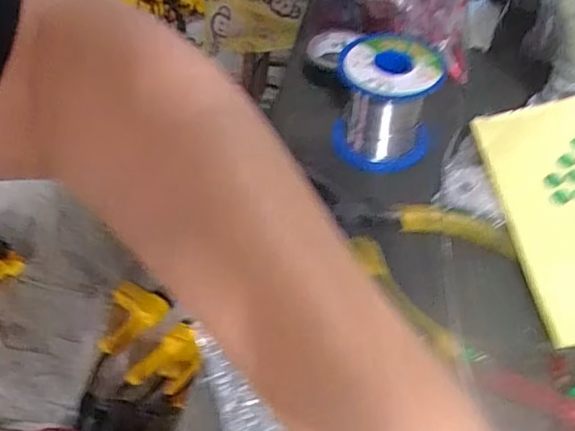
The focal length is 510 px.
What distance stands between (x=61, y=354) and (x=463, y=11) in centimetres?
105.5

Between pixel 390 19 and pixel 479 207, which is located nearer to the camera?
pixel 479 207

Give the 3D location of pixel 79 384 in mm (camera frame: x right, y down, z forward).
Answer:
(-428, 348, 1052)

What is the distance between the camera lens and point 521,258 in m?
0.285

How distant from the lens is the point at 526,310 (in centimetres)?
27.3

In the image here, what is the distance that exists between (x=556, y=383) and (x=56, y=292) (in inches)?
47.10

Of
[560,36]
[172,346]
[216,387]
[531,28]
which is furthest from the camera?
[172,346]

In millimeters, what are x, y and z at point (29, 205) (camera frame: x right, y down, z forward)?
(-715, -27, 1415)

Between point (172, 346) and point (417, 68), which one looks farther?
point (172, 346)

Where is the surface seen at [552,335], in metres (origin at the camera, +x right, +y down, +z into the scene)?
(0.136, 0.061, 0.262)

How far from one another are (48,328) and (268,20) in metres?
0.830

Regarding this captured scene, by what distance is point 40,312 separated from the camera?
1176 millimetres

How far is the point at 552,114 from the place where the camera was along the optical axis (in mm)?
327

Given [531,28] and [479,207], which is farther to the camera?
[531,28]

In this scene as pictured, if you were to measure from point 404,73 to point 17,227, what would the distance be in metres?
1.264

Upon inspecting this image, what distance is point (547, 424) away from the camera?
0.776ft

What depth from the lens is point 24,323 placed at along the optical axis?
1.154 meters

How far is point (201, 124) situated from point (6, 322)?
3.967 feet

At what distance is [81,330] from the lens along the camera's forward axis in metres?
1.137

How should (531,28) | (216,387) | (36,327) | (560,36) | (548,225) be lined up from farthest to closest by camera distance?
(36,327), (531,28), (560,36), (548,225), (216,387)

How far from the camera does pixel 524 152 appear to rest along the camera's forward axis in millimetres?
316

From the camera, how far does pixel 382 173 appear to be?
35.2 centimetres

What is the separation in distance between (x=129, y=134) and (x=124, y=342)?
1.001m
